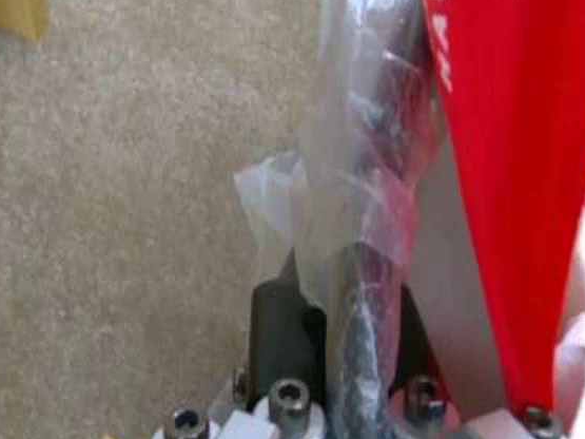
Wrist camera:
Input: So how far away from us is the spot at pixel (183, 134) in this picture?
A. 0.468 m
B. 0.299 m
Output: A
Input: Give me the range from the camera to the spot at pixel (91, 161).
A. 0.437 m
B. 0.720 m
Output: A
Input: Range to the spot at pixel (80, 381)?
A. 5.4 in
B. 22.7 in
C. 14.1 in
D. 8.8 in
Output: C
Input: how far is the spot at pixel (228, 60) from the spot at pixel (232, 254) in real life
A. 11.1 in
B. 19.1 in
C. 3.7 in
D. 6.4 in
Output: D
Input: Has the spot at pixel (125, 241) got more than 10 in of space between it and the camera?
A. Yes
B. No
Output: A
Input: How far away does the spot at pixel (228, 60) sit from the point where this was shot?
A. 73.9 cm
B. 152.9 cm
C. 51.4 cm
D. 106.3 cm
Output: C
